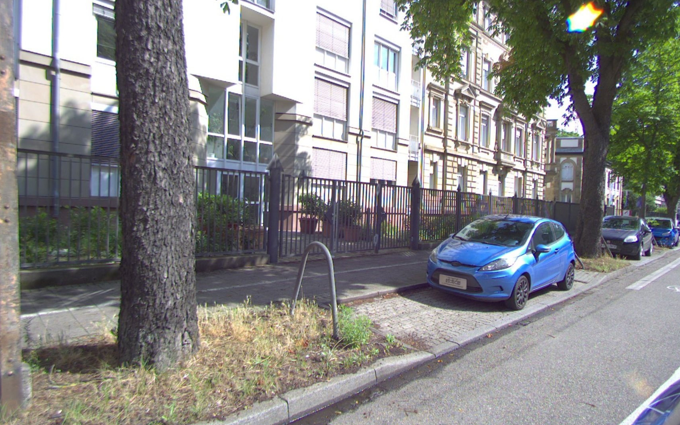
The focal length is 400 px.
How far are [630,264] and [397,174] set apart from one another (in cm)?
1172

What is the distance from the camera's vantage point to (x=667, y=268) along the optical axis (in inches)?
452

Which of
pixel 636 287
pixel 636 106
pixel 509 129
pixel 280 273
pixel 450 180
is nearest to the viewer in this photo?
pixel 280 273

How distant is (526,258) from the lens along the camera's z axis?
21.4 feet

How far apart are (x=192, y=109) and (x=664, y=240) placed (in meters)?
23.1

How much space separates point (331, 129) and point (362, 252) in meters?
8.47

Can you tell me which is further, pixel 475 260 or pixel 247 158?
pixel 247 158

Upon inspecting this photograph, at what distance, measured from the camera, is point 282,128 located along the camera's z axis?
53.8 ft

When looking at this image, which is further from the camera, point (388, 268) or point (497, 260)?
point (388, 268)

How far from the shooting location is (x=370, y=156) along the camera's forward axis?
19.7 metres

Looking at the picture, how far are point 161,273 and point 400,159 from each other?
16036mm

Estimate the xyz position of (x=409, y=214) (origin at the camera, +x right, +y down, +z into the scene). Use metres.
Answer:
(2.19, 0.06, 12.46)

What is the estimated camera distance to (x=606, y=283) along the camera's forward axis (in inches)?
354

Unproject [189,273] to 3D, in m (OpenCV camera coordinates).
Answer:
(-2.82, 1.09, 7.41)

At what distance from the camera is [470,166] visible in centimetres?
2613

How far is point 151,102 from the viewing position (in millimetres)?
3053

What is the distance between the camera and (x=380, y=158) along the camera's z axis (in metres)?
20.2

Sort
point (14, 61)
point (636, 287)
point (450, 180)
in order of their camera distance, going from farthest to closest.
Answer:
point (450, 180), point (636, 287), point (14, 61)

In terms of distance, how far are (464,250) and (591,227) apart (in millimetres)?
6900

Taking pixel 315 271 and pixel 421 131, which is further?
pixel 421 131

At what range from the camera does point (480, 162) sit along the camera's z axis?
90.1ft

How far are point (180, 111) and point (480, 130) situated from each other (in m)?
27.0

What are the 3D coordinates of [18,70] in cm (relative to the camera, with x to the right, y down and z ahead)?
(-196, -83, 241)
